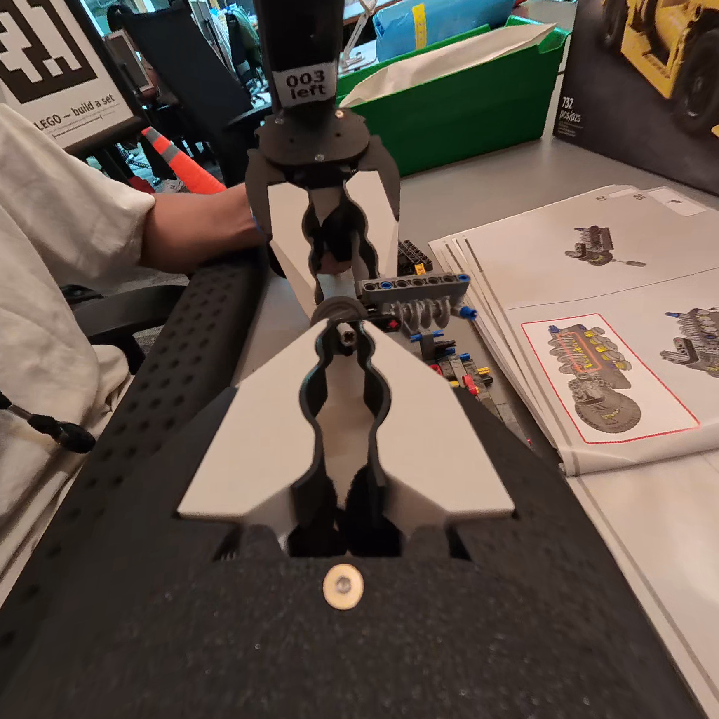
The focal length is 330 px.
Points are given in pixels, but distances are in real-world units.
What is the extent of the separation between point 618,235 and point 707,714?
301 mm

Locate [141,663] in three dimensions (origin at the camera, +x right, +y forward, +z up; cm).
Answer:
(-2.8, 4.2, -3.9)

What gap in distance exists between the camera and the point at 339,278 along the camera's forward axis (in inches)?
14.08

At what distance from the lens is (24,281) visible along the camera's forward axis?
287 millimetres

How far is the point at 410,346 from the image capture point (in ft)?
0.890

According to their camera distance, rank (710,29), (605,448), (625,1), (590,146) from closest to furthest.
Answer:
(605,448) → (710,29) → (625,1) → (590,146)

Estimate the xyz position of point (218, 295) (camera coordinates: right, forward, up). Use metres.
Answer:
(-0.153, 0.354, 0.070)

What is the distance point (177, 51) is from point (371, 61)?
0.646 metres

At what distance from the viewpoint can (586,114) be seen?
37.9 cm

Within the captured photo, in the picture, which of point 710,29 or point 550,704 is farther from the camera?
point 710,29

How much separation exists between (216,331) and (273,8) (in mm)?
231

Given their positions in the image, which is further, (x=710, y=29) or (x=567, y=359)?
(x=710, y=29)

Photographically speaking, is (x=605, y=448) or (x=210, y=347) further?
(x=210, y=347)

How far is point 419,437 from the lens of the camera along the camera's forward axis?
80 mm

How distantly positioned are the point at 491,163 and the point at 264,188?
360 mm

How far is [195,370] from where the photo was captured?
0.934 ft

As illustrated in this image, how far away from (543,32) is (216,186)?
233.2 cm

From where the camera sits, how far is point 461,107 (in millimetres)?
409

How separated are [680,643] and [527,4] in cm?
149.1

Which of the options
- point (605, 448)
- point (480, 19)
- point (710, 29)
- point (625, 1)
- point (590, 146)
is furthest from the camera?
point (480, 19)

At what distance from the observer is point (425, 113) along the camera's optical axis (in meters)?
0.411

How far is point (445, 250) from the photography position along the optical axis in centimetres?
34.0

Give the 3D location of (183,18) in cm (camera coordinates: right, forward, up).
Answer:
(-63.6, 116.9, 122.8)
